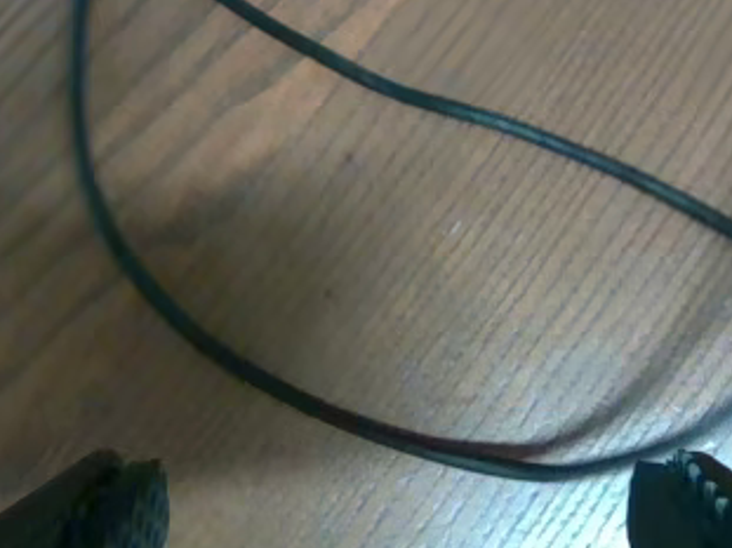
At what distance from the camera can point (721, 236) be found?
8.11 inches

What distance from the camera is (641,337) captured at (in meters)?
0.204

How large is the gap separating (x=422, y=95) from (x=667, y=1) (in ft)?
0.256

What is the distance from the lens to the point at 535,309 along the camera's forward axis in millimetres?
207

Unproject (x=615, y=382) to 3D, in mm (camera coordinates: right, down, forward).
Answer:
(67, 29, 203)

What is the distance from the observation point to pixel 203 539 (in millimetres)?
204

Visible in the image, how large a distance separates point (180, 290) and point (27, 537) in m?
0.143

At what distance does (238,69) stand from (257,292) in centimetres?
6.6

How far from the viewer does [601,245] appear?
0.208m

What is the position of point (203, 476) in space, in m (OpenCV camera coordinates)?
(-0.042, 0.053, 0.207)

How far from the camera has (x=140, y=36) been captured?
0.225 metres

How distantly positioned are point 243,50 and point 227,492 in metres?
0.124

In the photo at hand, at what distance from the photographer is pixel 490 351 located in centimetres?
20.6

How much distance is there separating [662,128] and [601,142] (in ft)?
0.059

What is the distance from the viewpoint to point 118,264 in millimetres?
216

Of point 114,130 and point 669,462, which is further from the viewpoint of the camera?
point 114,130

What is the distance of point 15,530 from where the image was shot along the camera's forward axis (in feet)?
0.243

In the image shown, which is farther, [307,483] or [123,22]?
[123,22]

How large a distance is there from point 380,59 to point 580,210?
0.072 m

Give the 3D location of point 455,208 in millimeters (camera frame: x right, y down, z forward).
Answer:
(25, -19, 212)

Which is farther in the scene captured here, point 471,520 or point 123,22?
point 123,22
